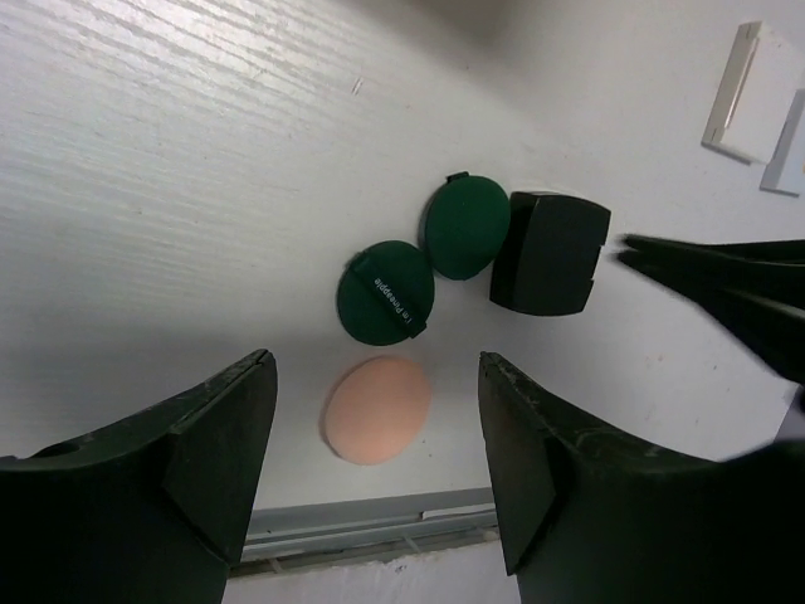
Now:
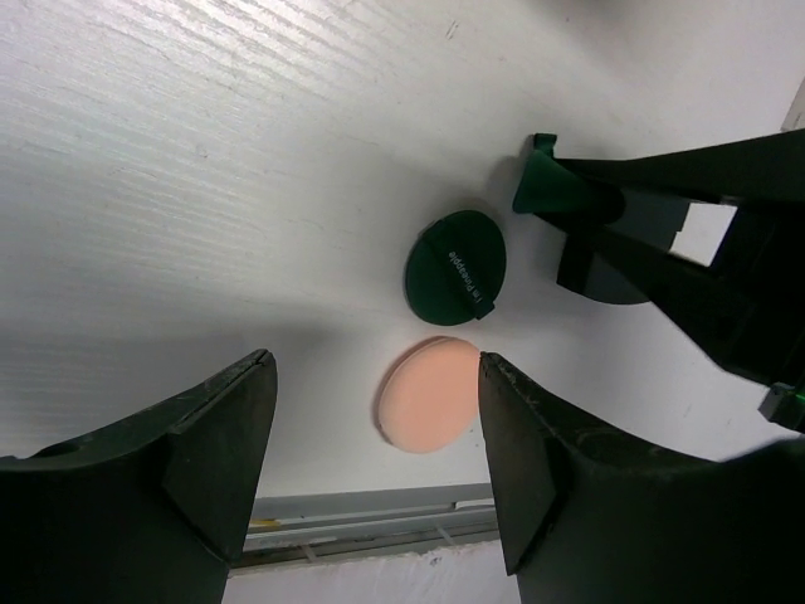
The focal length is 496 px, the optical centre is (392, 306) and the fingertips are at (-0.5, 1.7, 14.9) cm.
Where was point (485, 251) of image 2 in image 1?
[410, 276]
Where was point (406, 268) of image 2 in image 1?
[337, 296]
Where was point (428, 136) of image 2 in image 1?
[345, 179]
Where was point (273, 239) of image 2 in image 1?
[209, 276]
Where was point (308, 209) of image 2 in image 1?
[240, 250]
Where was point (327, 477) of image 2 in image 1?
[285, 491]
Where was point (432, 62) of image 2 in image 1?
[341, 115]
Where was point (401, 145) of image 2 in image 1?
[321, 189]
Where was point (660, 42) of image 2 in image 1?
[562, 78]
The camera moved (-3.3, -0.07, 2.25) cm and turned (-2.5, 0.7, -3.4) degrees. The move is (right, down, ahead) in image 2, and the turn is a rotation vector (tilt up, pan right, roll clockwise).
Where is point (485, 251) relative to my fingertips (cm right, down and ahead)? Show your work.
In image 1: (410, 276)
Lens distortion: small
With the camera's turn undone = (410, 276) rotated by (2.5, -0.7, 3.4) degrees = (406, 255)
Shift in x = 406 - 485 = -79 px
Pixels from centre = 406 - 392 = 14 px
Depth = (focal length × move right - pixels from centre × move ahead) / shift = (496 × (-3.3) - 14 × 2.25) / (-79) = (-1636.8 - 31.5) / (-79) = -1668.3 / (-79) = 21.1 cm
Right of the camera = (x - centre x) × depth / focal length = (485 - 392) × 21.1 / 496 = 4.0 cm
Down from the camera = (y - centre y) × depth / focal length = (251 - 306) × 21.1 / 496 = -2.3 cm
Offset = (right, down, depth) - fingertips = (4.0, -2.3, 21.1) - (-0.5, 1.7, 14.9) = (4.5, -4.0, 6.2) cm
If I closed now, would that point be between the fingertips? no
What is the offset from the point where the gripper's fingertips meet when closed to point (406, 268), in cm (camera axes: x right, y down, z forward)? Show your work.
In image 1: (337, 296)
Lens distortion: small
With the camera's turn undone = (337, 296) rotated by (2.5, -0.7, 3.4) degrees = (332, 271)
Shift in x = 332 - 406 = -74 px
Pixels from centre = 332 - 392 = -60 px
Depth = (focal length × move right - pixels from centre × move ahead) / shift = (496 × (-3.3) - (-60) × 2.25) / (-74) = (-1636.8 - (-135)) / (-74) = -1501.8 / (-74) = 20.3 cm
Right of the camera = (x - centre x) × depth / focal length = (406 - 392) × 20.3 / 496 = 0.6 cm
Down from the camera = (y - centre y) × depth / focal length = (268 - 306) × 20.3 / 496 = -1.6 cm
Offset = (right, down, depth) - fingertips = (0.6, -1.6, 20.3) - (-0.5, 1.7, 14.9) = (1.1, -3.3, 5.4) cm
If I closed now, would that point be between the fingertips? no
